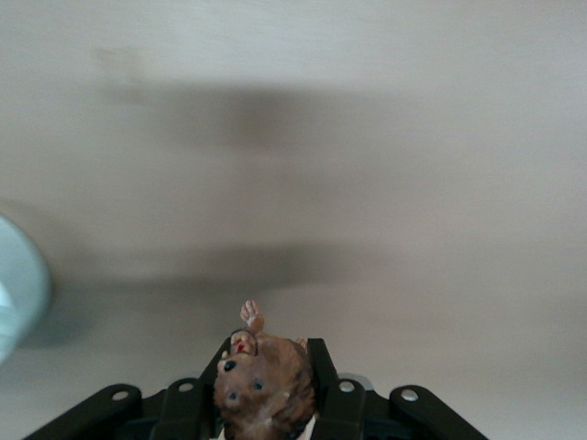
| the spot at (538, 401) distance from lens | 336 millimeters. |
| the spot at (327, 99) range from camera | 206 millimeters. |
| closer to viewer the spot at (26, 171) vs the spot at (270, 306) | The spot at (26, 171). |
| the spot at (433, 187) depth from viewpoint | 235 millimeters. |
| range to the spot at (366, 261) | 253 millimeters. |
